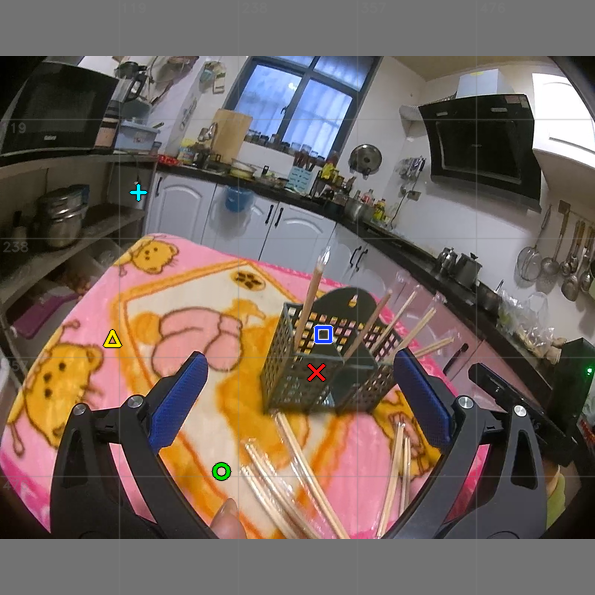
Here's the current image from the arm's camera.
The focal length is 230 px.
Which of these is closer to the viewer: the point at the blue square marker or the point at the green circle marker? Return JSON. {"estimate": "point at the green circle marker"}
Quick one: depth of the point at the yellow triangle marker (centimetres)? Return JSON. {"estimate_cm": 23.8}
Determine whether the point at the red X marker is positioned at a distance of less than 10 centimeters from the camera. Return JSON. {"estimate": false}
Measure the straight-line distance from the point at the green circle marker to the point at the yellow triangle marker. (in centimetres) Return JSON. {"estimate_cm": 22.7}
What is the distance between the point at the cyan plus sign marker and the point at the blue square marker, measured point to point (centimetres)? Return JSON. {"estimate_cm": 148.4}
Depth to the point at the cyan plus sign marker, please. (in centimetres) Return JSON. {"estimate_cm": 109.2}
